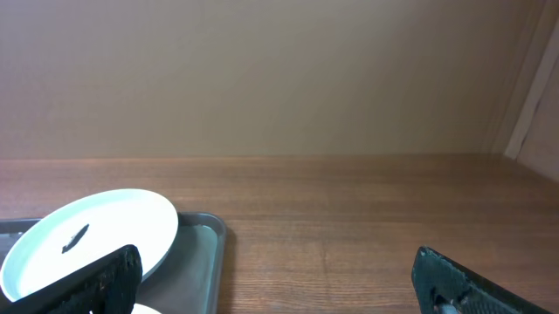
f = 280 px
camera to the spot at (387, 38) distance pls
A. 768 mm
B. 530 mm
B
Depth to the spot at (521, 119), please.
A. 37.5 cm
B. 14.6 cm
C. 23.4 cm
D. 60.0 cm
D
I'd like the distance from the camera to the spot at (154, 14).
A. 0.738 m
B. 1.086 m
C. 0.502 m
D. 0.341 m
C
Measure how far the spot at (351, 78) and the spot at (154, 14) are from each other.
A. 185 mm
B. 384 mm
B
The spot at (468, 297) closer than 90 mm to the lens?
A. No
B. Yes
B
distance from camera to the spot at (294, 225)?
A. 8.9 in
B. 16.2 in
B
